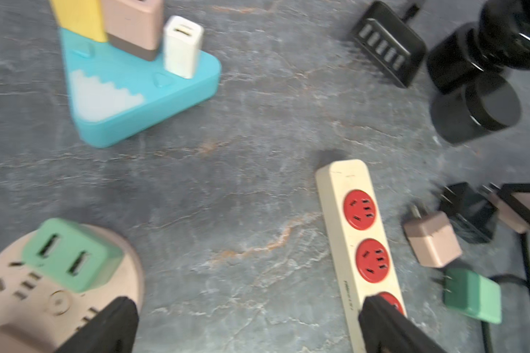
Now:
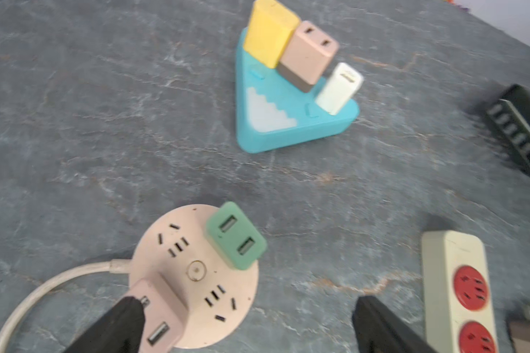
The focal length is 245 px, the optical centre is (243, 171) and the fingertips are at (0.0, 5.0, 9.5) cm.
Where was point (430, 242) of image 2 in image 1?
[321, 178]
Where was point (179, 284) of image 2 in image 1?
[38, 326]
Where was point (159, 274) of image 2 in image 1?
[1, 328]
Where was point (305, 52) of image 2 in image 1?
[123, 12]
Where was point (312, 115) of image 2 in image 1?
[161, 85]
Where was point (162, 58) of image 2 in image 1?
out of view
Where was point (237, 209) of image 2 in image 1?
[62, 224]
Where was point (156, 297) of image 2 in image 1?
out of view
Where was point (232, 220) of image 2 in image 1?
[56, 239]
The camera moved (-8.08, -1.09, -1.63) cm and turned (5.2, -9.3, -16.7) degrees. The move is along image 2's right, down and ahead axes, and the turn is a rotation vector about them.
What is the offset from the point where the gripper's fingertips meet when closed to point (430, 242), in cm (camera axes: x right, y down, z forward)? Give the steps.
In image 1: (321, 178)
Lens distortion: small
With the camera's turn undone = (321, 178) rotated by (-5.2, 9.3, 16.7) degrees = (359, 231)
Disparity in x = 359 - 430 = -71 px
Pixels from centre = 359 - 243 = 116 px
Depth = (focal length * move right - pixels from centre * move ahead) / disparity = (245 * (-8.08) - 116 * (-1.63)) / (-71) = (-1979.6 - (-189.08)) / (-71) = -1790.52 / (-71) = 25.2 cm
Right of the camera: about 19.2 cm
Down from the camera: about 6.8 cm
Offset = (right, down, depth) - fingertips = (19.2, 6.8, 25.2) - (0.0, 5.0, 9.5) = (19.2, 1.8, 15.7) cm
Would closing now pinch that exact spot? no
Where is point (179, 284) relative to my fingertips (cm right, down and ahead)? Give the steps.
In image 1: (38, 326)
Lens distortion: small
With the camera's turn undone = (38, 326) rotated by (-5.2, 9.3, 16.7) degrees = (56, 280)
Disparity in x = 56 - 179 = -123 px
Pixels from centre = 56 - 243 = -187 px
Depth = (focal length * move right - pixels from centre * move ahead) / disparity = (245 * (-8.08) - (-187) * (-1.63)) / (-123) = (-1979.6 - 304.81) / (-123) = -2284.41 / (-123) = 18.6 cm
Right of the camera: about -4.9 cm
Down from the camera: about 8.0 cm
Offset = (right, down, depth) - fingertips = (-4.9, 8.0, 18.6) - (0.0, 5.0, 9.5) = (-4.9, 3.0, 9.1) cm
Would closing now pinch that exact spot? no
